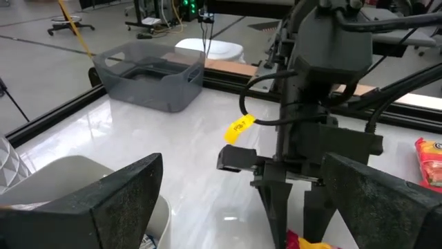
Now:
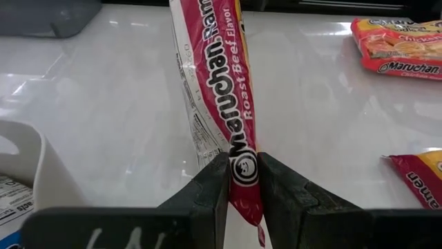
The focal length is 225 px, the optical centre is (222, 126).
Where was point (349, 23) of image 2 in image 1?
[414, 140]
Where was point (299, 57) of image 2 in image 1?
hidden
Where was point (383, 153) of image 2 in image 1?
out of view
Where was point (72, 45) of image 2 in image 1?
[176, 118]
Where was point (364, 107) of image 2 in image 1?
hidden
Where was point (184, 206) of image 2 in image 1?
on the gripper
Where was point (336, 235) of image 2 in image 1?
on the gripper
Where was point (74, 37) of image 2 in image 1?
[179, 112]
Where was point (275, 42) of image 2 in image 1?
hidden
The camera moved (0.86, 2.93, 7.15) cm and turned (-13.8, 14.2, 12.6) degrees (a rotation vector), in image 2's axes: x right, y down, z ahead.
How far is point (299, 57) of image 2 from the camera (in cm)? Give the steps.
Same point in image 1: hidden, so can't triangulate
Depth ≈ 30.0 cm
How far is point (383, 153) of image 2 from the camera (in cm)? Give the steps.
Same point in image 1: out of view, so can't triangulate
Depth ≈ 20.3 cm
